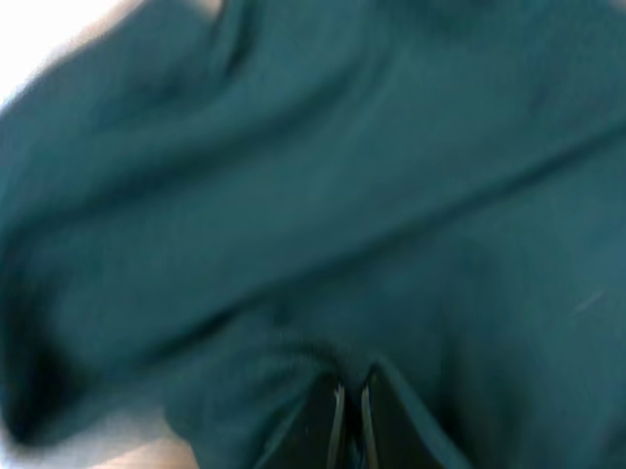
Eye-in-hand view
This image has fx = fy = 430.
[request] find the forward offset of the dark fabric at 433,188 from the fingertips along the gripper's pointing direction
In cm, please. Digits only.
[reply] 13.2
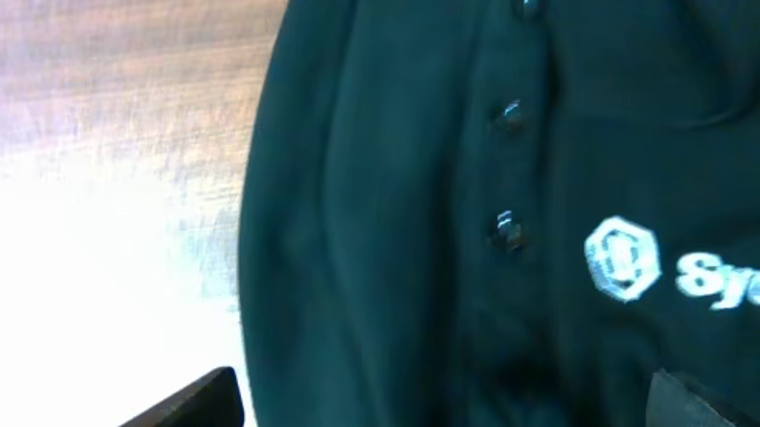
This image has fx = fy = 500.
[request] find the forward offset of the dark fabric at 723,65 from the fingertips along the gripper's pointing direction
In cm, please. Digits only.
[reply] 9.2
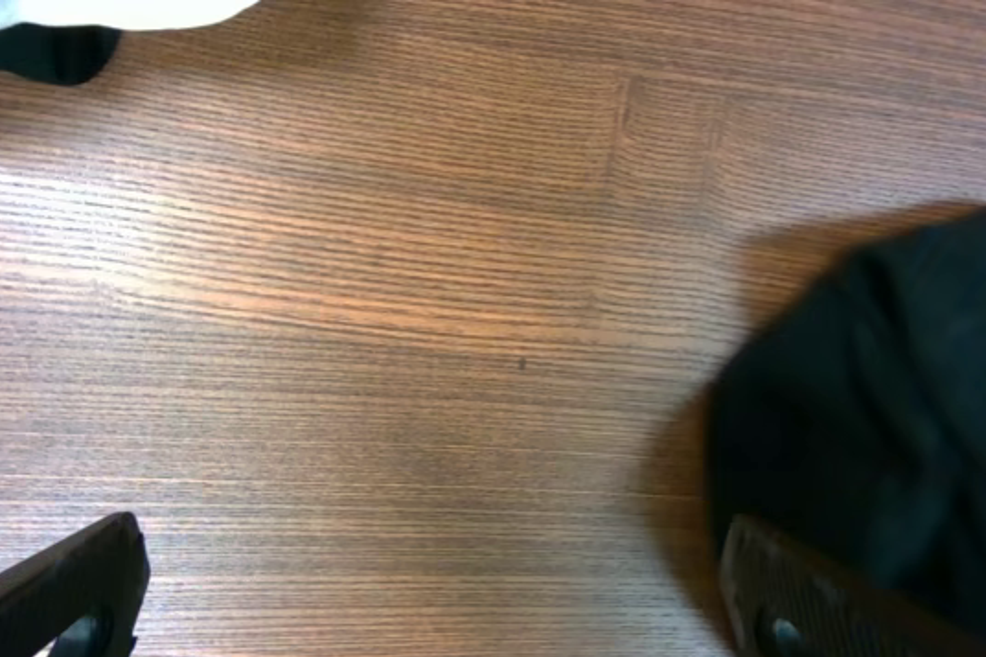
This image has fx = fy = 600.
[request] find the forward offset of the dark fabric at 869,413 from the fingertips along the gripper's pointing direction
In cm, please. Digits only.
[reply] 11.6
